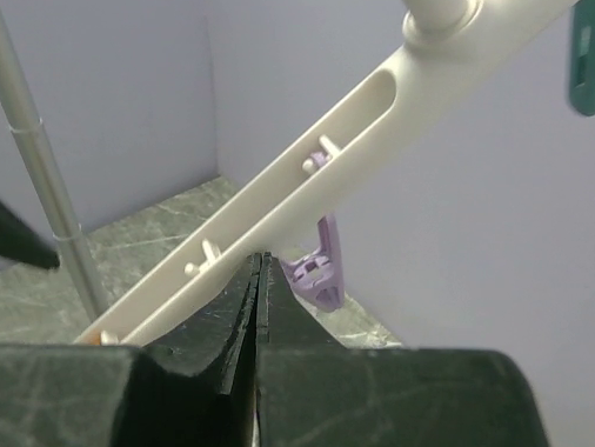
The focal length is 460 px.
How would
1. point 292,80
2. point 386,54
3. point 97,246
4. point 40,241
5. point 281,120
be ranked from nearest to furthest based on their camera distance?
point 40,241 → point 386,54 → point 292,80 → point 281,120 → point 97,246

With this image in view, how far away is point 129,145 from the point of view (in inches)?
29.05

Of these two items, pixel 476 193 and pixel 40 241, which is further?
pixel 476 193

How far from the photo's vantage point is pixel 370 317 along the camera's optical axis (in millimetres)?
652

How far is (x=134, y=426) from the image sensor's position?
35mm

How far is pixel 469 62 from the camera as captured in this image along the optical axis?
0.127 m

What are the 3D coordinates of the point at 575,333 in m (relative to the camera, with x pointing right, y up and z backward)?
(0.248, -0.098, -0.421)

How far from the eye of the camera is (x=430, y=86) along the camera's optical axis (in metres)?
0.130

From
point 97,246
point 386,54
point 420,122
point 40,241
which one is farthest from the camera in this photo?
point 97,246

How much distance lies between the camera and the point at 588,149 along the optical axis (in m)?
0.357

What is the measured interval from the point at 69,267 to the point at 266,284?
366 millimetres

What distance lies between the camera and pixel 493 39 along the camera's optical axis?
124 mm

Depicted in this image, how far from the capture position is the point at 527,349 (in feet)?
1.541

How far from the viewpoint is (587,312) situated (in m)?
0.405

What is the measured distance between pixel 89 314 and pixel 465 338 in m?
0.412

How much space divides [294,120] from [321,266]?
0.489m

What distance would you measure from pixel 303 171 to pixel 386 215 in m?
0.422

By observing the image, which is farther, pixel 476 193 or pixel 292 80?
pixel 292 80

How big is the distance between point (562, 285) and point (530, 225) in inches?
2.30

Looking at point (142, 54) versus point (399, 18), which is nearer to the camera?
point (399, 18)

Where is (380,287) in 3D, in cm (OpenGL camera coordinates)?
(11.0, -8.5, -62.4)

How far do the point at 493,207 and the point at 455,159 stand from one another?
5.8cm

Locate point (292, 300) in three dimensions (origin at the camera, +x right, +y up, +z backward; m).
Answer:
(-0.001, -0.017, -0.105)
